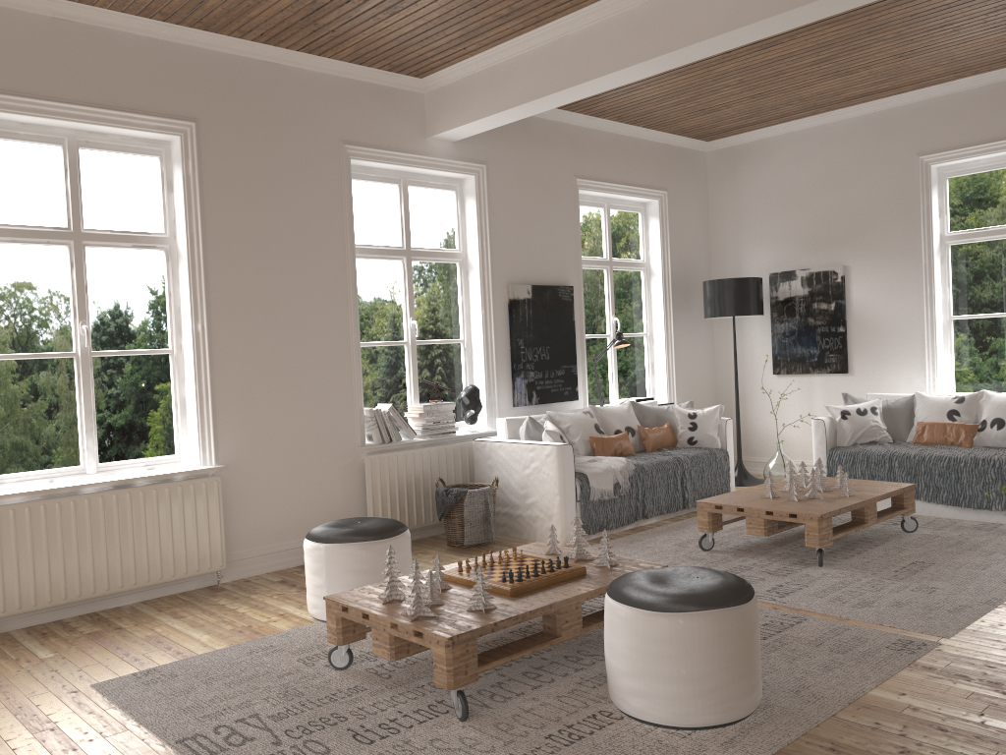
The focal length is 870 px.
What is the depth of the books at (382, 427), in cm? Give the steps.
Edge pixels: (376, 407), (388, 442)
True size ≈ 24.3 cm
Size in pixels = √((388 − 376)² + (442 − 407)²) = 37 px
Distance = focal length × true size / size in pixels = 870 × 24.3 / 37 = 571.4 cm
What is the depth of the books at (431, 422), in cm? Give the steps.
Edge pixels: (408, 422), (454, 421)
True size ≈ 31.9 cm
Size in pixels = √((454 − 408)² + (422 − 421)²) = 46 px
Distance = focal length × true size / size in pixels = 870 × 31.9 / 46 = 603.3 cm
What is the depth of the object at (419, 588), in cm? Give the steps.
Edge pixels: (414, 558), (434, 618)
True size ≈ 22.3 cm
Size in pixels = √((434 − 414)² + (618 − 558)²) = 63 px
Distance = focal length × true size / size in pixels = 870 × 22.3 / 63 = 308.0 cm
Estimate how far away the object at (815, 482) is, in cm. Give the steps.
Edge pixels: (815, 465), (815, 499)
True size ≈ 19.6 cm
Size in pixels = 499 − 465 = 34 px
Distance = focal length × true size / size in pixels = 870 × 19.6 / 34 = 501.5 cm
